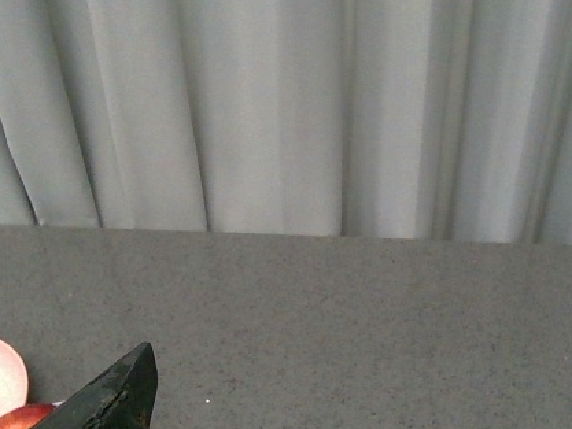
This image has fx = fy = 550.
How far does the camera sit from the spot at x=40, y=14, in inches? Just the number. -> 23.6
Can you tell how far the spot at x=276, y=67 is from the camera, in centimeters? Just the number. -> 59.4
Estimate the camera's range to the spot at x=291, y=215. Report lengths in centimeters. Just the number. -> 69.1
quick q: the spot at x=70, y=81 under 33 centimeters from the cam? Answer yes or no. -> No
